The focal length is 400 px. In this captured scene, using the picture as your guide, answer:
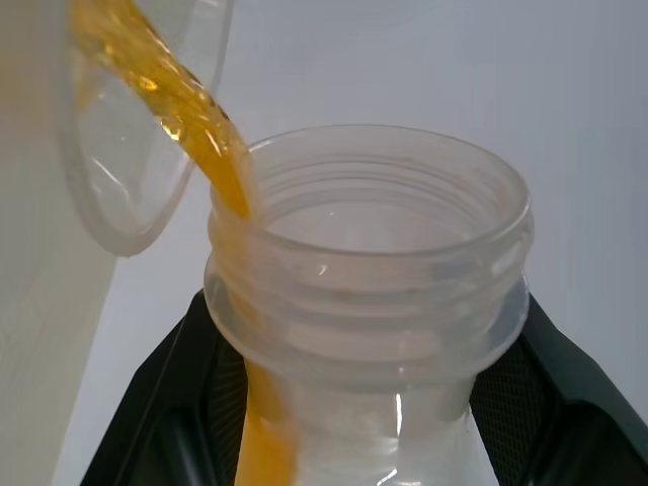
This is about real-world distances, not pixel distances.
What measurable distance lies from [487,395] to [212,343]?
51 mm

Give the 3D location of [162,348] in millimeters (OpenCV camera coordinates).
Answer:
(-25, 18, 66)

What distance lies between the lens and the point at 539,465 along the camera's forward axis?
0.063 metres

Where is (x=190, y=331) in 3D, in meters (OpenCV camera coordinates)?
(-0.021, 0.015, 0.068)

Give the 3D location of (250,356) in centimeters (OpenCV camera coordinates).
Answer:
(-1.1, 2.0, 6.8)

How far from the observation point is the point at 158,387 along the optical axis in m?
0.062

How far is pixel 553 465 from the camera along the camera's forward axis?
0.062 m

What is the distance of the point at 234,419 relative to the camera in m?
0.072

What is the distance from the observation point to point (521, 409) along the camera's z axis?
66mm

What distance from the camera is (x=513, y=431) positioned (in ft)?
0.223

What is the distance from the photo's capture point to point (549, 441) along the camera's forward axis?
2.43 inches

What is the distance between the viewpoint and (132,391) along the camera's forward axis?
0.202 ft

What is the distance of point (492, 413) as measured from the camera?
7.3 centimetres
